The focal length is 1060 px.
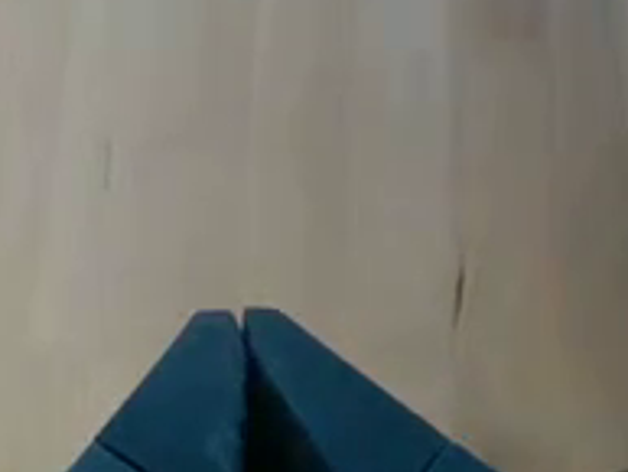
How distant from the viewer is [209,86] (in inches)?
20.17

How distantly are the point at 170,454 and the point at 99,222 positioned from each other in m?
0.429

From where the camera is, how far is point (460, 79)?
0.514 m

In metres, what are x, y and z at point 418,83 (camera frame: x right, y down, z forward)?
(0.047, -0.073, 0.514)

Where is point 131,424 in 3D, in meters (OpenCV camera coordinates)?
(-0.014, 0.014, 0.077)

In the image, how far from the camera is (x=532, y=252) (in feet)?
1.607

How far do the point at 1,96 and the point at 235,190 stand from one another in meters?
0.129

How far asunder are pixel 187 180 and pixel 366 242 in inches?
3.46

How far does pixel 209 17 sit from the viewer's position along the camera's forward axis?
523 millimetres

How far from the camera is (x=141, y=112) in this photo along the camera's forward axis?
508 millimetres

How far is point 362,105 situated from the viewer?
1.674ft

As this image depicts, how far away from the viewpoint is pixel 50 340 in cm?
47.5

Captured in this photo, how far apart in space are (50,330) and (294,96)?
16.1cm

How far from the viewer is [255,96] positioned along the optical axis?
0.511 meters

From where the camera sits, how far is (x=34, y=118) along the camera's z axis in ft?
1.663

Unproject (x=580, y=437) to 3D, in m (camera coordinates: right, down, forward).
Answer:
(0.108, 0.083, 0.467)
